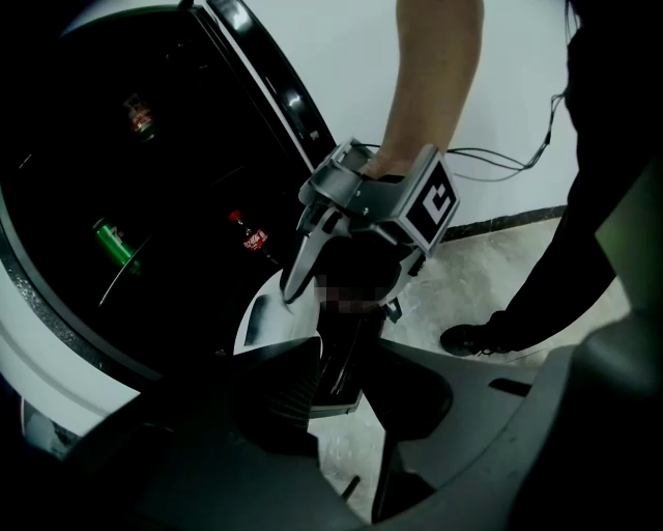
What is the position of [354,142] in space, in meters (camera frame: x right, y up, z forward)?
(0.021, 0.129, 0.141)

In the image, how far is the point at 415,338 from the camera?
51.5 centimetres

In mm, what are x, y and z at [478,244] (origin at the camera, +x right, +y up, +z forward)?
(707, 98, 610)

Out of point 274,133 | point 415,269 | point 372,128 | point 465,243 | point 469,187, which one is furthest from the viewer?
point 465,243

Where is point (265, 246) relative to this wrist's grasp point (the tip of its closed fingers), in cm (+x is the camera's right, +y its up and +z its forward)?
(-16.4, 9.4, 22.7)

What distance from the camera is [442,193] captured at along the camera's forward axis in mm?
87

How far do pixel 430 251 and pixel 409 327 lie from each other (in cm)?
55.2

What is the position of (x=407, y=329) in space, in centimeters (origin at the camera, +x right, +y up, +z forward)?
(28.4, -25.4, 55.2)

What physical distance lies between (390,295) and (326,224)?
0.271 ft

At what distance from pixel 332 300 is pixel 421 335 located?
0.539 metres

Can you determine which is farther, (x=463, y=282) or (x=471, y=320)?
(x=463, y=282)

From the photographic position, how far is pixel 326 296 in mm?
153

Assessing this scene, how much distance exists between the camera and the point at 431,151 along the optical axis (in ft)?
0.224

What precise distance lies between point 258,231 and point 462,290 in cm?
73.8

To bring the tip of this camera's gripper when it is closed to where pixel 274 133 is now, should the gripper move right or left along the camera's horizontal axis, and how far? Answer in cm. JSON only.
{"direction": "left", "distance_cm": 9.9}

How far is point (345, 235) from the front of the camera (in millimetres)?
148

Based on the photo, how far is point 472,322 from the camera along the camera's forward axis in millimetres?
439

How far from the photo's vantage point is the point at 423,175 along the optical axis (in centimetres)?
7.4

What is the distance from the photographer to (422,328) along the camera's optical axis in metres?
0.525

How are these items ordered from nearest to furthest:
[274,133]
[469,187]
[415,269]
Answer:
[415,269] → [274,133] → [469,187]

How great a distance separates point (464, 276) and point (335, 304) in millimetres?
692

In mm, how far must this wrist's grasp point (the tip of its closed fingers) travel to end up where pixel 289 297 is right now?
70

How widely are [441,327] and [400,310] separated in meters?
0.170

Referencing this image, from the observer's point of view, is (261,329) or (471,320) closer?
(261,329)

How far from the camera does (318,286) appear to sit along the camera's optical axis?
0.516 ft

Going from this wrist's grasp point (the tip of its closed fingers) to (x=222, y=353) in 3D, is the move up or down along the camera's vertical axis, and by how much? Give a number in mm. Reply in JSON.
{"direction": "down", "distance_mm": 104}

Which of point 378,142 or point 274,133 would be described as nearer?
point 274,133
